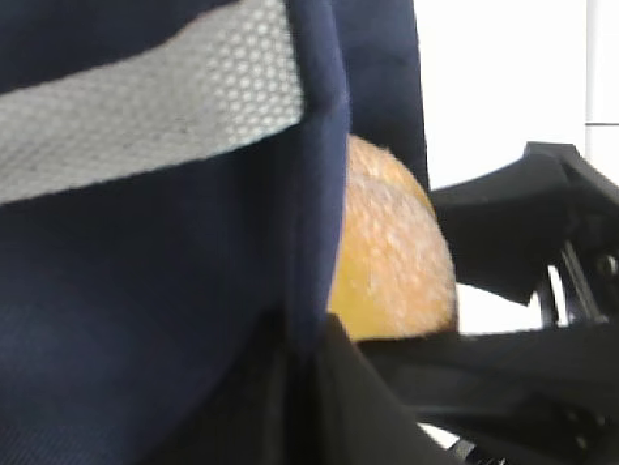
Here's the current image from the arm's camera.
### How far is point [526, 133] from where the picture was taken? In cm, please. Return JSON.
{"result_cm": 66.2}

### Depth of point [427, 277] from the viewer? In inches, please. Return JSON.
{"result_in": 6.2}

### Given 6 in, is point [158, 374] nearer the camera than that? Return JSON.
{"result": true}

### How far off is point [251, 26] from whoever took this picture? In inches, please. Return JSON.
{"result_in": 3.6}

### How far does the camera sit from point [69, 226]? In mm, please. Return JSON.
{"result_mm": 108}

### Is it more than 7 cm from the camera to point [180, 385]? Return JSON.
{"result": true}

